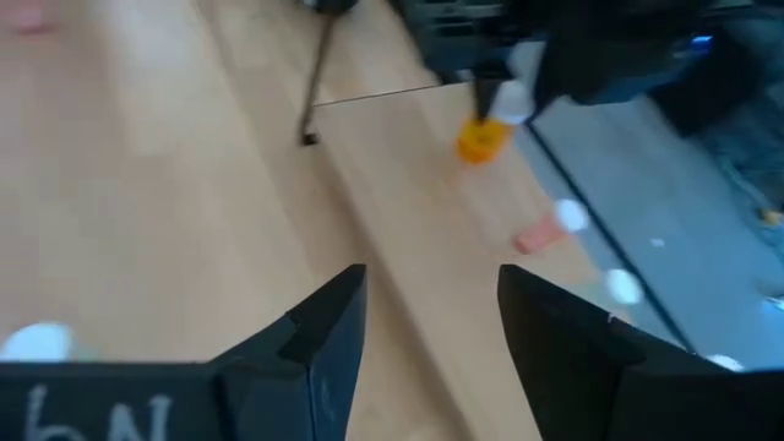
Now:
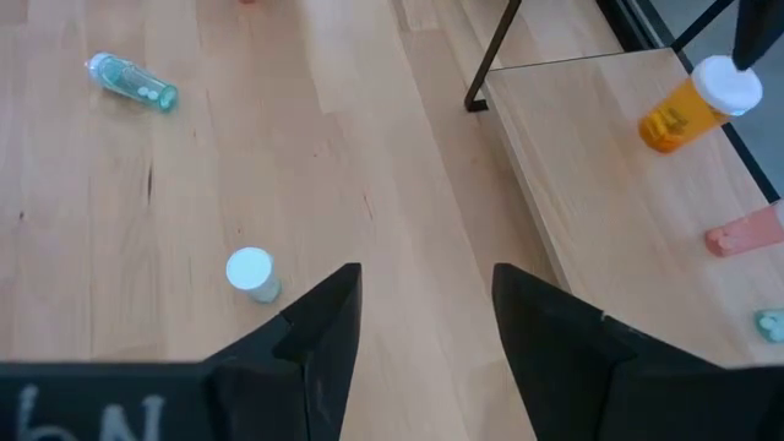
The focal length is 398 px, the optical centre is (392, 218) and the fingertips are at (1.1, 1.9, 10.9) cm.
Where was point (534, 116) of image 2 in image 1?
[361, 147]
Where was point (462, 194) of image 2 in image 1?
[302, 227]
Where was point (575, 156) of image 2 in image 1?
[400, 179]
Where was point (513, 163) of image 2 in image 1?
[346, 193]
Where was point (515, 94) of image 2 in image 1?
[341, 127]
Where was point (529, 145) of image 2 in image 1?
[359, 174]
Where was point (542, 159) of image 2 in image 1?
[371, 187]
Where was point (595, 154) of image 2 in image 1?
[418, 176]
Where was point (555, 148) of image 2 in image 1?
[383, 175]
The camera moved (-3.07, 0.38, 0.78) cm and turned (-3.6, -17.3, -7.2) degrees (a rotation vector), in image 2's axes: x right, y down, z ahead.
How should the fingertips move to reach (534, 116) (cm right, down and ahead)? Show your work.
In image 1: (361, 147)
Lens distortion: small
With the camera's turn undone = (361, 147) rotated by (3.6, 17.3, 7.2) degrees = (494, 123)
Parallax in x = 494 - 534 = -40 px
Pixels from centre = 494 - 392 = 102 px
Depth = (focal length · move right - pixels from centre · move ahead) / parallax = (398 · (-3.07) - 102 · 0.78) / (-40) = (-1221.86 - 79.56) / (-40) = -1301.42 / (-40) = 32.5 cm
Right of the camera = (x - centre x) · depth / focal length = (534 - 392) · 32.5 / 398 = 11.6 cm
Down from the camera = (y - centre y) · depth / focal length = (116 - 218) · 32.5 / 398 = -8.3 cm
Offset = (right, down, depth) - fingertips = (11.6, -8.3, 32.5) - (1.1, 1.9, 10.9) = (10.5, -10.2, 21.6) cm
Is that point where the fingertips would close? no
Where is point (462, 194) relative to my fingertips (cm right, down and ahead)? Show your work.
In image 1: (302, 227)
Lens distortion: small
With the camera's turn undone = (302, 227) rotated by (3.6, 17.3, 7.2) degrees = (425, 198)
Parallax in x = 425 - 462 = -37 px
Pixels from centre = 425 - 392 = 33 px
Depth = (focal length · move right - pixels from centre · move ahead) / parallax = (398 · (-3.07) - 33 · 0.78) / (-37) = (-1221.86 - 25.74) / (-37) = -1247.6 / (-37) = 33.7 cm
Right of the camera = (x - centre x) · depth / focal length = (462 - 392) · 33.7 / 398 = 5.9 cm
Down from the camera = (y - centre y) · depth / focal length = (194 - 218) · 33.7 / 398 = -2.0 cm
Offset = (right, down, depth) - fingertips = (5.9, -2.0, 33.7) - (1.1, 1.9, 10.9) = (4.8, -3.9, 22.8) cm
Is that point where the fingertips would close? no
